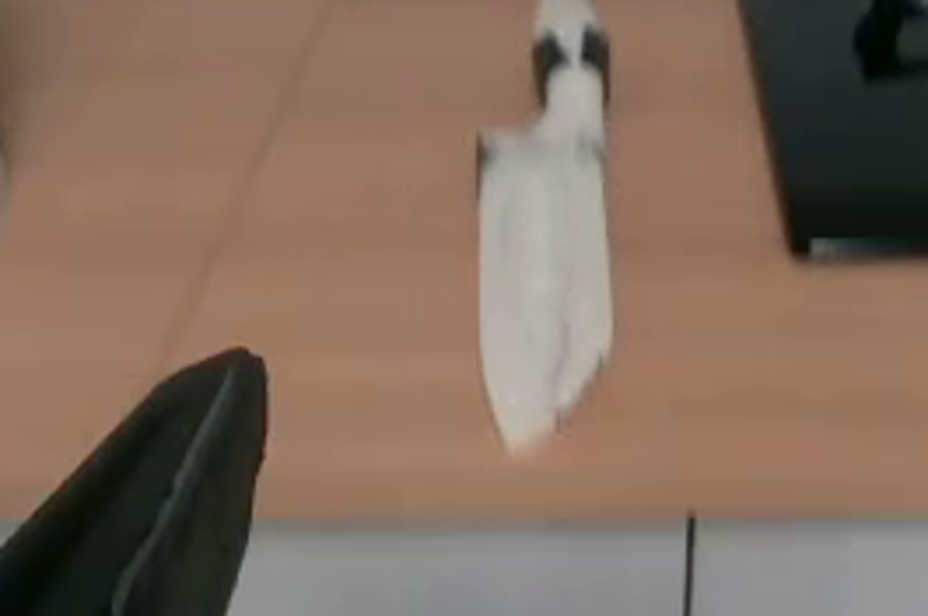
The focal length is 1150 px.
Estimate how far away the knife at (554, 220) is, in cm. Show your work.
Real size ≈ 4.2 cm
Opposite edges: (478, 220), (607, 220)
Size in pixels = 607 − 478 = 129 px
Distance from the camera = focal length × real size ÷ size in pixels = 1150 × 4.2 ÷ 129 = 37.4 cm
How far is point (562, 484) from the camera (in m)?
0.319
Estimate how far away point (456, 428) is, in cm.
32.9
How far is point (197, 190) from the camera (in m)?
0.405
